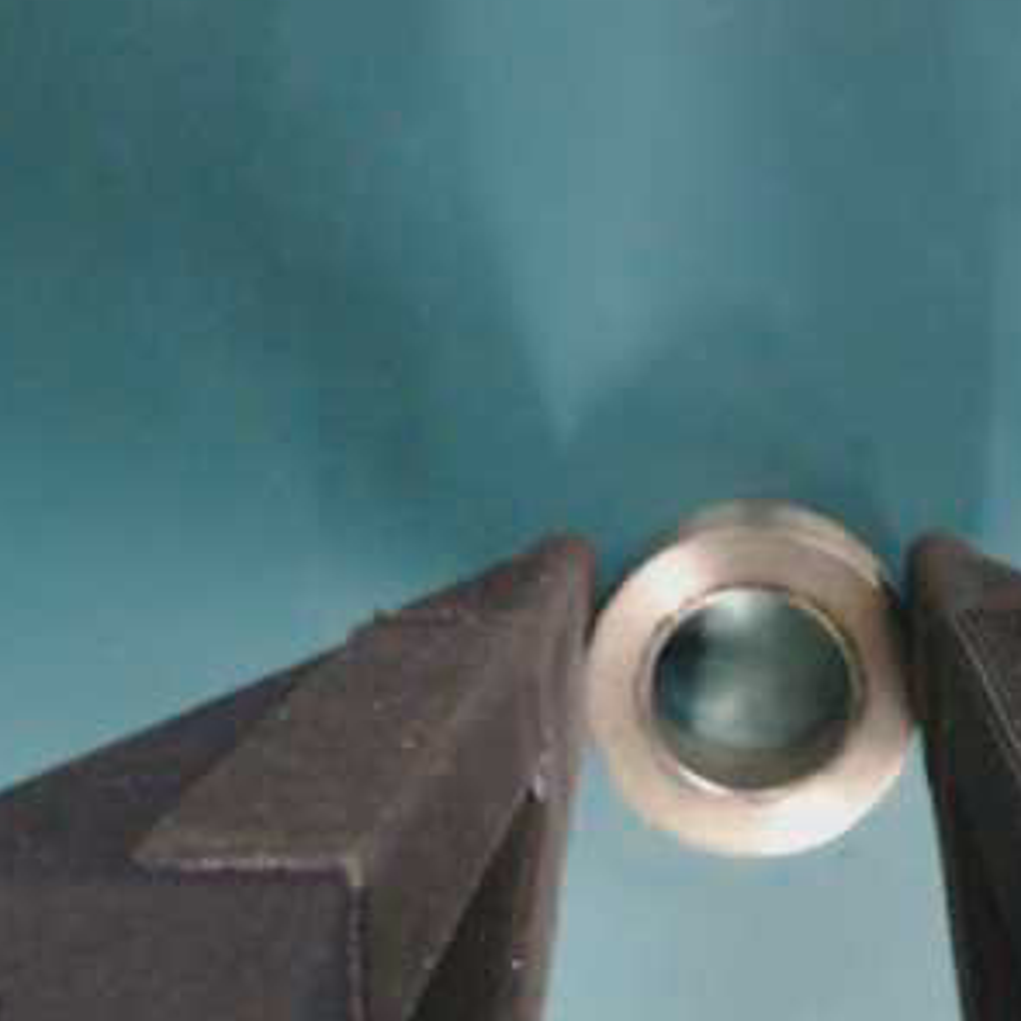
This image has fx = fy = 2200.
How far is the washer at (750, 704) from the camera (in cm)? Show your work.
Real size ≈ 2.6 cm
Endpoints: (733, 505), (764, 853)
Size in the image = sqrt((764 - 733)^2 + (853 - 505)^2) = 349 px
Distance from the camera = focal length * real size / size in the image = 2200 * 2.6 / 349 = 16.4 cm
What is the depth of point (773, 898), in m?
0.171
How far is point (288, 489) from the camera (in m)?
0.164
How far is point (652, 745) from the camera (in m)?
0.171
